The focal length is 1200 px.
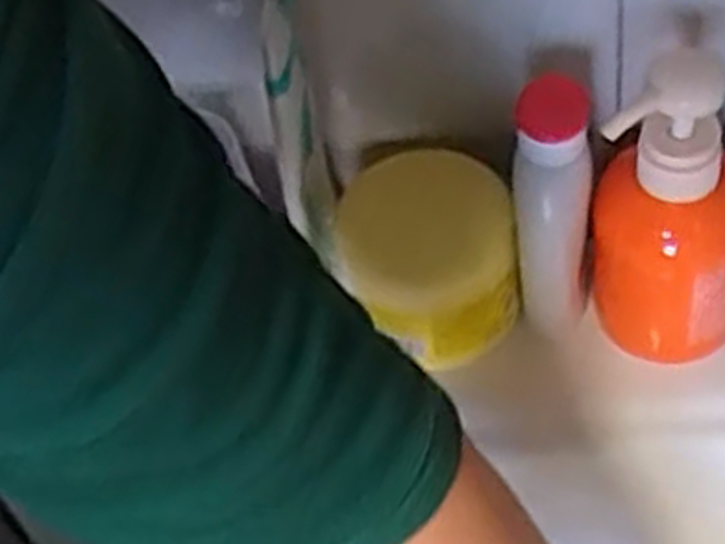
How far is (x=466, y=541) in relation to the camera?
38.0 centimetres

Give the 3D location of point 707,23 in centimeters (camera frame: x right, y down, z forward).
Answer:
(14.9, -10.7, 49.8)

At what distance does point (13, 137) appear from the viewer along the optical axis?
0.220 m

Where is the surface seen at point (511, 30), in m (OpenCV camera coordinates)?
(0.065, -0.105, 0.515)

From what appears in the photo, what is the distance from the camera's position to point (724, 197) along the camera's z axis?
1.698 feet

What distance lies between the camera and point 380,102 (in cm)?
55.5

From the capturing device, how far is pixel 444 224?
54.5 cm

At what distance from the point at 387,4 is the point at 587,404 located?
0.204 meters

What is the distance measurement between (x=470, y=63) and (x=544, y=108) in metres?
0.065

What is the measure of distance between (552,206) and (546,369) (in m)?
0.101

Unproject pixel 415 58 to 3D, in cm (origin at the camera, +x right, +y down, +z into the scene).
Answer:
(2.4, -9.5, 53.5)

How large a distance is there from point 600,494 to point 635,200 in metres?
0.150

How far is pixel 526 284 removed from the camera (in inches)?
21.38

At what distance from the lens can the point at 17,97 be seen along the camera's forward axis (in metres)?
0.218

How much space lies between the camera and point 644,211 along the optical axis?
1.662ft

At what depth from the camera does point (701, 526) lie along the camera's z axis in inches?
21.42
